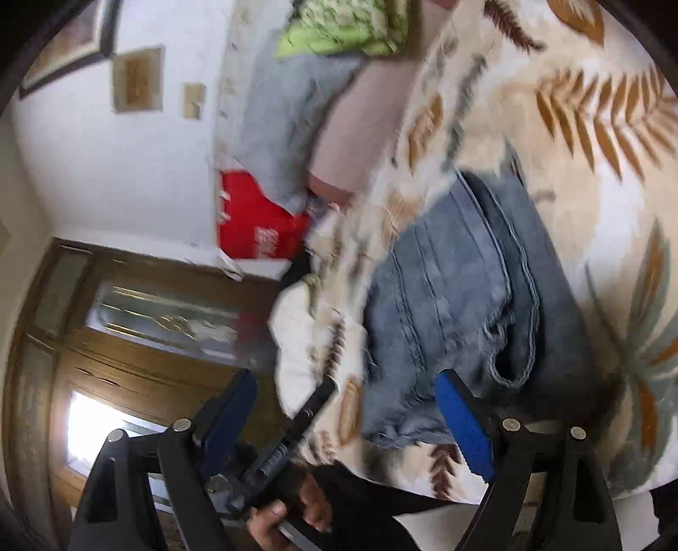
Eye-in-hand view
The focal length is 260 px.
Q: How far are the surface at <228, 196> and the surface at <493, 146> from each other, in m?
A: About 0.943 meters
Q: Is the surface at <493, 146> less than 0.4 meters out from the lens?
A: Yes
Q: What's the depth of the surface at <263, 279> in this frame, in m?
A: About 1.593 meters
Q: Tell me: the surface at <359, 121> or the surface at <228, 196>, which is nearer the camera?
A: The surface at <359, 121>
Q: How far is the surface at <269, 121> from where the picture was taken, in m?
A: About 0.619 meters
